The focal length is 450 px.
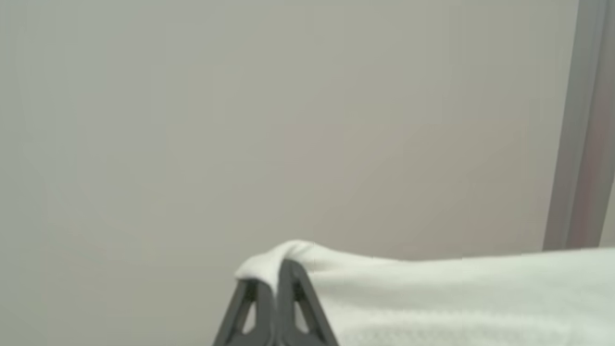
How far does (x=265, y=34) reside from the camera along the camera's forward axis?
12.74 inches

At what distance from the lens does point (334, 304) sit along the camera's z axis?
0.127 m

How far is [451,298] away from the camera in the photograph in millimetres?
132

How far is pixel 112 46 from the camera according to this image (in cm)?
29.4

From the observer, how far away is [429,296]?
131 mm

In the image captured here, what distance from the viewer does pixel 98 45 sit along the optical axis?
29.1 centimetres

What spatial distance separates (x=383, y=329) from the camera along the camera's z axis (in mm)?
129

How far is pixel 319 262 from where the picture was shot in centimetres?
12.9
